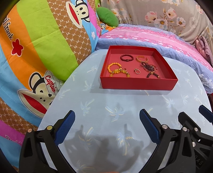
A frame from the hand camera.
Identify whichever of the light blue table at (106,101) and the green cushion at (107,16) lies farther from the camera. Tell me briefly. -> The green cushion is further away.
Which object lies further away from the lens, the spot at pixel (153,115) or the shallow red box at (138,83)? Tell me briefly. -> The shallow red box at (138,83), it's more distant.
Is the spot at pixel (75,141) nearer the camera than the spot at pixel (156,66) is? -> yes
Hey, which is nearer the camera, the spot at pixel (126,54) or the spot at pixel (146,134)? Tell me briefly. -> The spot at pixel (146,134) is closest.
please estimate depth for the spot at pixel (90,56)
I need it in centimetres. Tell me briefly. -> 40.8 centimeters or so.
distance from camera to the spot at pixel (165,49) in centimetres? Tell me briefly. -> The depth is 37.4 centimeters.
